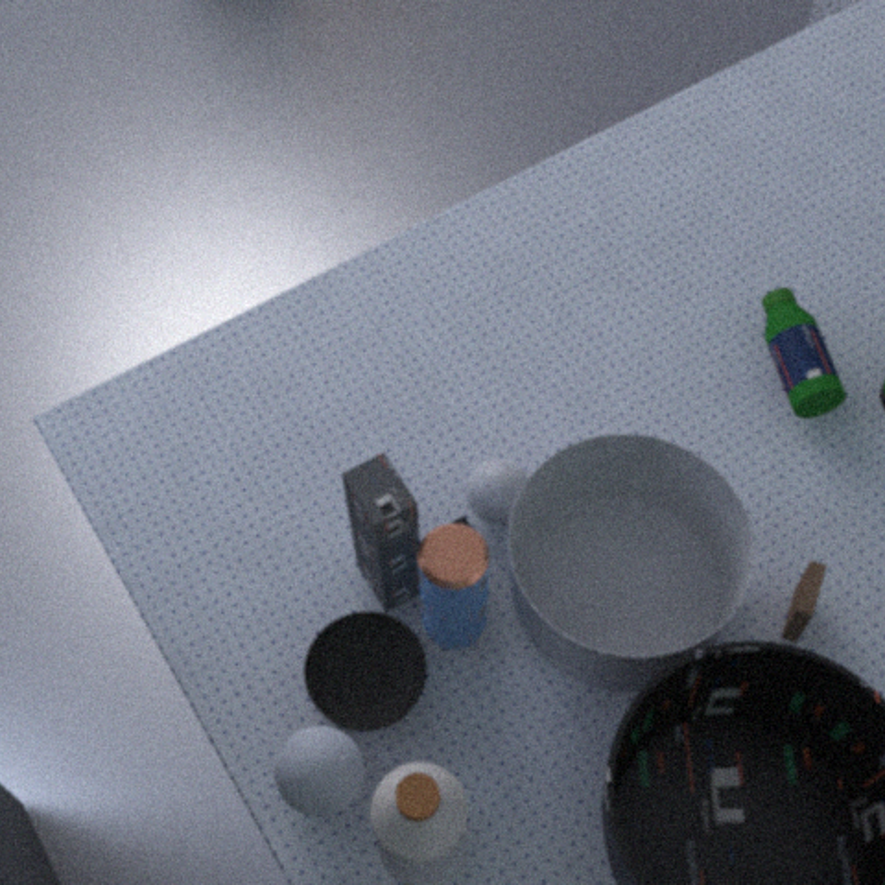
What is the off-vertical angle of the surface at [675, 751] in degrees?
90°
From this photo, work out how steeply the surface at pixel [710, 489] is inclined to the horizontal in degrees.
88°
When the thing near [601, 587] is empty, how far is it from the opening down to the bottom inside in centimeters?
9.8cm
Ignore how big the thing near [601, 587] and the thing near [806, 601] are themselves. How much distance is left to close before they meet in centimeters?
4.3cm
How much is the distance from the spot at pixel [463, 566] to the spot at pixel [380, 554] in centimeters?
6.8cm
